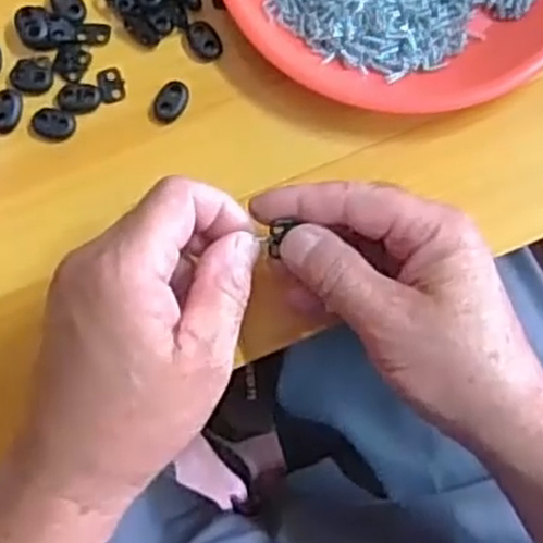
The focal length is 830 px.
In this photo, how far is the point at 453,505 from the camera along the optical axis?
0.479m

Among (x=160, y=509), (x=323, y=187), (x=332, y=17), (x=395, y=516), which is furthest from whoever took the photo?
(x=160, y=509)

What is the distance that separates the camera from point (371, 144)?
1.338 ft

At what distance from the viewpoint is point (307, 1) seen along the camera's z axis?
403 mm

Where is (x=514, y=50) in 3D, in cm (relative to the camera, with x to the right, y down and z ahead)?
(12.2, -11.0, 40.2)

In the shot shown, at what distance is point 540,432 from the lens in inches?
12.83

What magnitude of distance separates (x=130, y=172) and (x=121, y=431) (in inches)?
6.03

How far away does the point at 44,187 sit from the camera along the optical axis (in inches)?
16.59

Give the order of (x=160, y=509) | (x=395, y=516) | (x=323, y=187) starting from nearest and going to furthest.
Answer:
(x=323, y=187) → (x=395, y=516) → (x=160, y=509)

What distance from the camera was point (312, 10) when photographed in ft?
1.322

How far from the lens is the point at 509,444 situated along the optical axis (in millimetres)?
329

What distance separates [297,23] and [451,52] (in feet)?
0.261

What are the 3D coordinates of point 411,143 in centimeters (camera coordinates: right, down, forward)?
(7.0, -6.4, 40.5)

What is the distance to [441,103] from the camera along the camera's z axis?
39.6 centimetres

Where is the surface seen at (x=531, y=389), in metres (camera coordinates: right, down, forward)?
(0.101, 0.045, 0.329)

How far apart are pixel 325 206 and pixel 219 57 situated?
117 millimetres

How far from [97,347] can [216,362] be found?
0.148 feet

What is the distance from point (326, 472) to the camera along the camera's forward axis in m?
0.530

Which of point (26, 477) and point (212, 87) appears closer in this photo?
point (26, 477)

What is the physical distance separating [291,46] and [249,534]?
27.9 centimetres

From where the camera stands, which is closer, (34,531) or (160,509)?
(34,531)

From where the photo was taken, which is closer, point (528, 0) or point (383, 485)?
point (528, 0)

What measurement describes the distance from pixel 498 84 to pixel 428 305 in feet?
0.434
